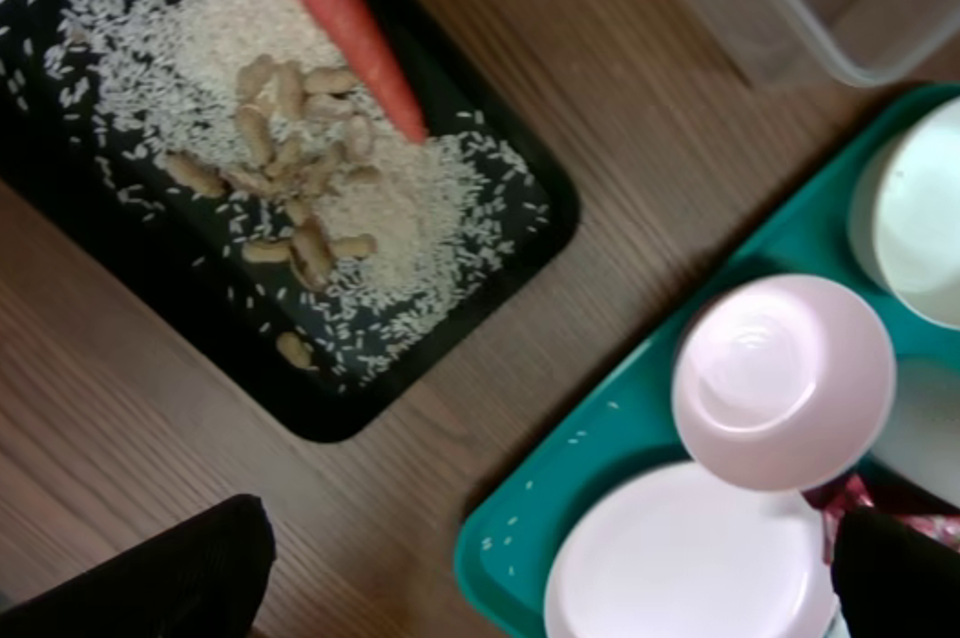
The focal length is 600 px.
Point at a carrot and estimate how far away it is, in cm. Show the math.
Location: (373, 70)
Endpoints: (352, 69), (387, 43)
Size in pixels = √((387 − 352)² + (69 − 43)²) = 44 px
Physical size ≈ 2.1 cm
Depth = focal length × physical size / size in pixels = 600 × 2.1 / 44 = 28.6 cm
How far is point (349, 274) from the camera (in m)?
0.32
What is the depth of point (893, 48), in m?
0.23
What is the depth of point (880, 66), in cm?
22.8
